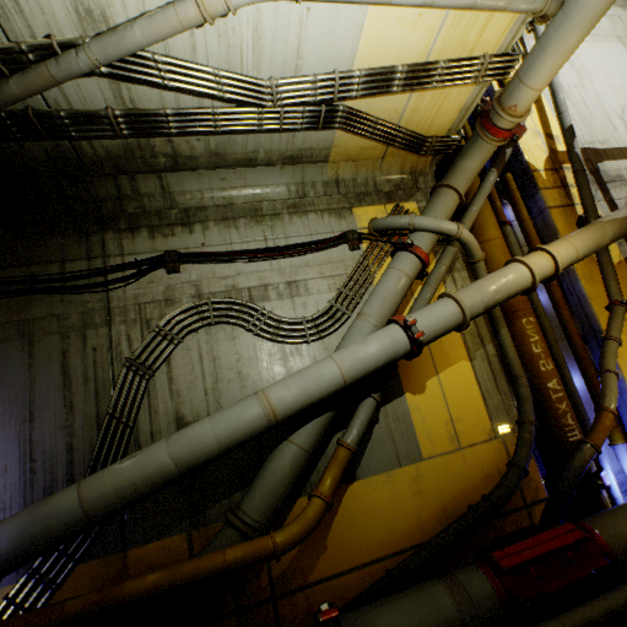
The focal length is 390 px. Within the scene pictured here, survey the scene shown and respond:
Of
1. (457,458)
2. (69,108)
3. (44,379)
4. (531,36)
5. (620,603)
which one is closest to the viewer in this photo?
(620,603)

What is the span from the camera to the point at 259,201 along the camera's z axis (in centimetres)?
695

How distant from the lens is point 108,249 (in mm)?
6309

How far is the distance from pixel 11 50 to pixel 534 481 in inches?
340

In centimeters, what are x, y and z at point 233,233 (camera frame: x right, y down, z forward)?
(-131, -135, 669)

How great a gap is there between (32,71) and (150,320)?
3.21 meters

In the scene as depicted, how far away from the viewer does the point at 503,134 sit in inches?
240

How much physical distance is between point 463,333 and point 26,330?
665 centimetres

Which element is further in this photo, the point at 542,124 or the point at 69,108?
the point at 542,124

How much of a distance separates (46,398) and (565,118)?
10.9 metres

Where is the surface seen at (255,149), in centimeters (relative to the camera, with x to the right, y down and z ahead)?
(-89, -262, 628)

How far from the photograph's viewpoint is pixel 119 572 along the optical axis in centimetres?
504

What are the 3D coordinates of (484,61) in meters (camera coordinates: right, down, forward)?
(2.40, -3.53, 5.25)

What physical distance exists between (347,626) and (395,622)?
511 mm

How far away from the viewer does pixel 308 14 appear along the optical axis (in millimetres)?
4384

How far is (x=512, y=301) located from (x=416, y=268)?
2.05m

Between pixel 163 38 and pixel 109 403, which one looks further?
pixel 109 403

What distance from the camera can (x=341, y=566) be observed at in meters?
5.35

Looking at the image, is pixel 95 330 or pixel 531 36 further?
pixel 531 36

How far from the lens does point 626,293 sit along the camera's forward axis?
24.6 feet

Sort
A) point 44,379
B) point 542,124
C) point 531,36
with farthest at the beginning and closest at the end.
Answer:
point 531,36 → point 542,124 → point 44,379

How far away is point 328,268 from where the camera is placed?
22.1 ft

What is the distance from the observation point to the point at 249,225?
6.79 m
